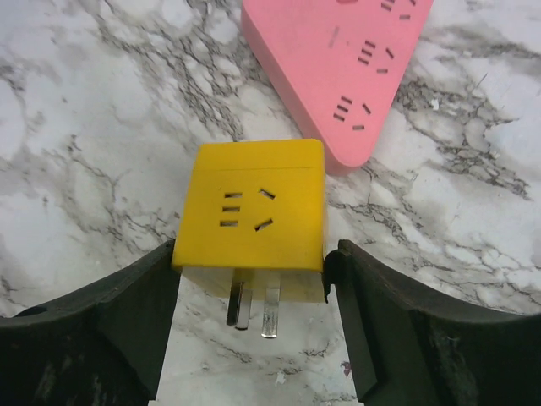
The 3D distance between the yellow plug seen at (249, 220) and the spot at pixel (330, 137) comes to 10.4 cm.
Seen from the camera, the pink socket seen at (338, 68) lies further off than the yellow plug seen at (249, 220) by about 8.2 cm.
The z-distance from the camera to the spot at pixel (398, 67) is 21.7 cm.
